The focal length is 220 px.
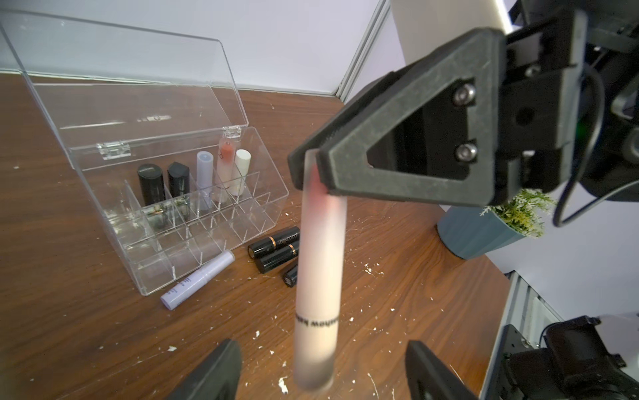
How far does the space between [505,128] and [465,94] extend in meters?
0.025

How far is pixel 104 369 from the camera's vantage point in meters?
0.189

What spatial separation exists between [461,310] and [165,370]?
1.510 feet

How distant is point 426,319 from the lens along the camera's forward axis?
1.222 feet

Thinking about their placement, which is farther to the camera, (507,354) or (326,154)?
(507,354)

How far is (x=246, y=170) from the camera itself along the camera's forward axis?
32.2 centimetres

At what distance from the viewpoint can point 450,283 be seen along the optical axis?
0.451 meters

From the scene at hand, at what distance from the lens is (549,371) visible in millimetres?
334

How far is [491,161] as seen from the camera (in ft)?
0.298

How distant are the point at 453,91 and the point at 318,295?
0.088m

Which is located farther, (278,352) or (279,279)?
(279,279)

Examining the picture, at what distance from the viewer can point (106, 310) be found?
0.693ft

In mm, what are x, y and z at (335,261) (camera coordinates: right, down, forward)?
(6, 15, 83)

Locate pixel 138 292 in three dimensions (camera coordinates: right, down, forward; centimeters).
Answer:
(-18.6, 7.1, 22.9)

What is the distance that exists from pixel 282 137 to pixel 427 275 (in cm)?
39.9

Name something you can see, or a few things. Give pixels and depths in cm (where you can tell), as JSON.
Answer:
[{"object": "beige-pink lipstick", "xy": [320, 276], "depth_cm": 8.2}, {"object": "clear organizer", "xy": [211, 252]}, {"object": "lilac lipstick", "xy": [199, 279], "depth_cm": 24.4}]

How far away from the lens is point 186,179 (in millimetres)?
247
